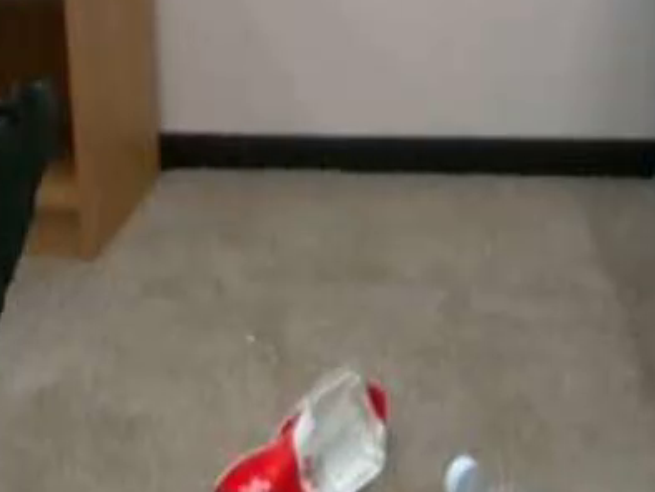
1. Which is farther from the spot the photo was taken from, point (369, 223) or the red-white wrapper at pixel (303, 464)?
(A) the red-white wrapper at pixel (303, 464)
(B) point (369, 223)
B
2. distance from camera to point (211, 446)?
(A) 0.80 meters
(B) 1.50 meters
A
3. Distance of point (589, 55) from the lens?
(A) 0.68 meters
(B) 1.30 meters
B
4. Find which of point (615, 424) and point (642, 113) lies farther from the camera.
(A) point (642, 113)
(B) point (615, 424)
A
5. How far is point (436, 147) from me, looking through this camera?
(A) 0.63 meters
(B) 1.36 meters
B
